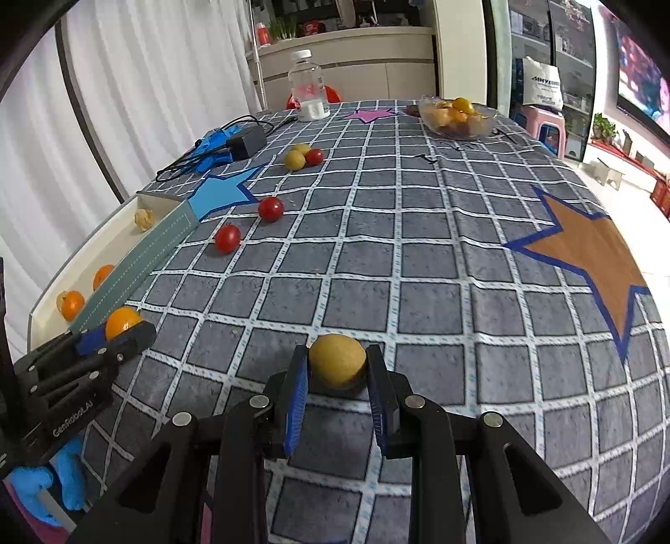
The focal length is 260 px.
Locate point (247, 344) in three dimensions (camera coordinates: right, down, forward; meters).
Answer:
(-0.054, 0.035, 0.145)

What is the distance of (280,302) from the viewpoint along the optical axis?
16.2cm

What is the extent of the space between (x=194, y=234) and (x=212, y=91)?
1306mm

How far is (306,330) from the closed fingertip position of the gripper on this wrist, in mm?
28

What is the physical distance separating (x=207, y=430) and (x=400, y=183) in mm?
245

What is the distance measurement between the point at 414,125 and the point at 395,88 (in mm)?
1219

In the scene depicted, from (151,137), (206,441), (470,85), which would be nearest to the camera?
(206,441)

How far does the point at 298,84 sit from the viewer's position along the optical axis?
39.2 cm

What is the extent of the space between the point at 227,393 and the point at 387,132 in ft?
1.287

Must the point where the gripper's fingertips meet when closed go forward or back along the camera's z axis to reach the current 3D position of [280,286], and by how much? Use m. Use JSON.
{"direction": "forward", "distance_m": 0.041}

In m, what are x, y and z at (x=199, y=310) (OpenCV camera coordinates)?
(-0.102, 0.018, 0.169)

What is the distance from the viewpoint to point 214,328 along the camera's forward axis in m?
0.157

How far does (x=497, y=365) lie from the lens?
0.113 meters

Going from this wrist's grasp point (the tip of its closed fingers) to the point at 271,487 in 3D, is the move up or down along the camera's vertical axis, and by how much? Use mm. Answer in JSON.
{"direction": "down", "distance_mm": 59}

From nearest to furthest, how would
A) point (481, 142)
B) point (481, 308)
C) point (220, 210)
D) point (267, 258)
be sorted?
point (481, 308) < point (267, 258) < point (220, 210) < point (481, 142)

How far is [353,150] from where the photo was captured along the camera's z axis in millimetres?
302

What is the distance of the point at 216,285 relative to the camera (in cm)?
18.3

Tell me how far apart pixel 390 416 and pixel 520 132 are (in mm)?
489

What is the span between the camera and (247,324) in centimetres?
15.5

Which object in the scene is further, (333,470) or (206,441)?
(333,470)

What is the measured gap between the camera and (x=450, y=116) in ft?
0.934

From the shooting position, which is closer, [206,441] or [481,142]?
[206,441]

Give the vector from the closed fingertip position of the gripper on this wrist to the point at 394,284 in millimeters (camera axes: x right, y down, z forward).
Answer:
(33, -37, 28)

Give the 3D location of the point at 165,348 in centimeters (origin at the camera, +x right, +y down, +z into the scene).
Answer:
(-12.4, 4.5, 15.1)

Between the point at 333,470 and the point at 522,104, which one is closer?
the point at 333,470

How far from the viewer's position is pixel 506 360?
11.3 centimetres

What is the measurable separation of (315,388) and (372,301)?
0.060 metres
